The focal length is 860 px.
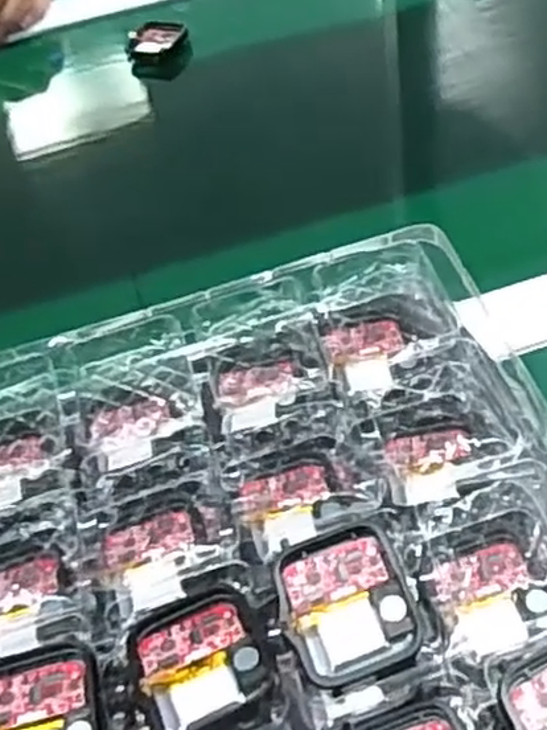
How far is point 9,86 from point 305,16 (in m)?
0.25

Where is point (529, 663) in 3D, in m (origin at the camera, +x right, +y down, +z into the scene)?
(0.071, 0.083, 0.231)

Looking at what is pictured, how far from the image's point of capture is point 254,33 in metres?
0.71

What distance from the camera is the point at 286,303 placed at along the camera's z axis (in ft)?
1.12

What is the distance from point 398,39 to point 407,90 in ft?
0.17

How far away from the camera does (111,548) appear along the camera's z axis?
0.961 feet

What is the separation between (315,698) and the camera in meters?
0.24

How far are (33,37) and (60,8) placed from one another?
3.3cm

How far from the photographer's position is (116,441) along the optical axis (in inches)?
12.52

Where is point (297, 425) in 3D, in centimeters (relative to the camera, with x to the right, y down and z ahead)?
(1.0, 2.2, 31.1)

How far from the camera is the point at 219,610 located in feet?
0.87

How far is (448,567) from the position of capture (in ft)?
0.87

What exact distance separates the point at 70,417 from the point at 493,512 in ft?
0.52

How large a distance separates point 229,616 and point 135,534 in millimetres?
51

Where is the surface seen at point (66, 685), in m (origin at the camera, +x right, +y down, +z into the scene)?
(-0.058, 0.091, 0.251)

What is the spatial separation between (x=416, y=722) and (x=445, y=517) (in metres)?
0.07

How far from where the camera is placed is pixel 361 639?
25.1 centimetres

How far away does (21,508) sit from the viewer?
310mm
